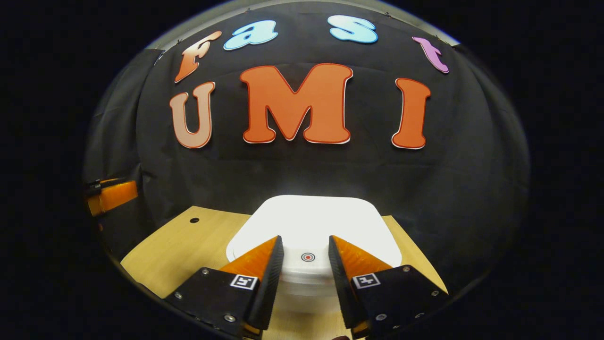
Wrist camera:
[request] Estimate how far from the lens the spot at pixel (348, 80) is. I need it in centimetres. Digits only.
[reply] 34.7
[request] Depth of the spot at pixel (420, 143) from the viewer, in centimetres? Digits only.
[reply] 41.7
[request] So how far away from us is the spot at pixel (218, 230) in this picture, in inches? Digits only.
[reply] 20.6
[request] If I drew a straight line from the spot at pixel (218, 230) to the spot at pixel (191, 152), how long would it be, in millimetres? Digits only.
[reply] 402
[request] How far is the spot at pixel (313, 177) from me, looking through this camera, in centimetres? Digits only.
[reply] 52.5
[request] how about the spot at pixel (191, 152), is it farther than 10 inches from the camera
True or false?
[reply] True
